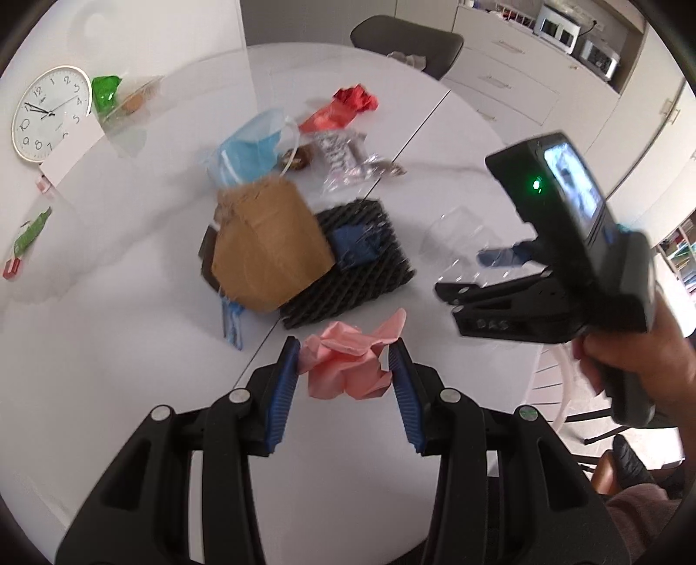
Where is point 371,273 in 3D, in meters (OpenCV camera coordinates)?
(0.024, -0.008, 0.229)

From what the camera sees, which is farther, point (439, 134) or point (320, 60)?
point (320, 60)

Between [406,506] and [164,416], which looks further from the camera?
[406,506]

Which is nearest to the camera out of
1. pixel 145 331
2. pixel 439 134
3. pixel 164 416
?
pixel 164 416

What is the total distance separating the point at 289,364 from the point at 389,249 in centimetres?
16.1

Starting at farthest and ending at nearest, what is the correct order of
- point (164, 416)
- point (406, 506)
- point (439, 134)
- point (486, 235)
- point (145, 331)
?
point (439, 134) > point (486, 235) > point (145, 331) > point (406, 506) > point (164, 416)

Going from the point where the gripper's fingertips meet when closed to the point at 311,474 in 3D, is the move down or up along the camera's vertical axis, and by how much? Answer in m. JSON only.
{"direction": "down", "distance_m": 0.117}

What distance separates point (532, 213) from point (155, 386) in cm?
30.7

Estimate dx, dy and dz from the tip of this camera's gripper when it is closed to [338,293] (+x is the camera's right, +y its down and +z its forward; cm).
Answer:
(-0.3, -2.6, 8.8)

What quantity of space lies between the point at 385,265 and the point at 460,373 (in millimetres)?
117

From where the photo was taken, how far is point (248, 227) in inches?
6.36

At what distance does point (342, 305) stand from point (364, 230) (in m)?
0.062

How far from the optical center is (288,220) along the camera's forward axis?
172 mm

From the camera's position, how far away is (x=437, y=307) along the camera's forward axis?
0.234 meters

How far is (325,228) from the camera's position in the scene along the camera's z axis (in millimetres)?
239

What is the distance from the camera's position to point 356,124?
346 millimetres

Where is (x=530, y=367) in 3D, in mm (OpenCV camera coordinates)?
(187, 84, 210)

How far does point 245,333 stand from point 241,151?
16.5 centimetres

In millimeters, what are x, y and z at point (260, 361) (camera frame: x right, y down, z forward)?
(-69, 65, 209)

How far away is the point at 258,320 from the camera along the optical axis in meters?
0.224

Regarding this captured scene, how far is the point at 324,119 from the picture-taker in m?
0.317

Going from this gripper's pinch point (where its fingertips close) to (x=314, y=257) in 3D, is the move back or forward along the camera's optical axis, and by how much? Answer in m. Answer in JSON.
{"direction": "forward", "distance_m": 0.049}

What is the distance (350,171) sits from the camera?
0.265m

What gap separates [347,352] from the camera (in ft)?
0.357

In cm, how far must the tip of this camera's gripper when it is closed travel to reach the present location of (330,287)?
9.5

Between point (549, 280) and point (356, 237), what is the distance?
0.457 ft
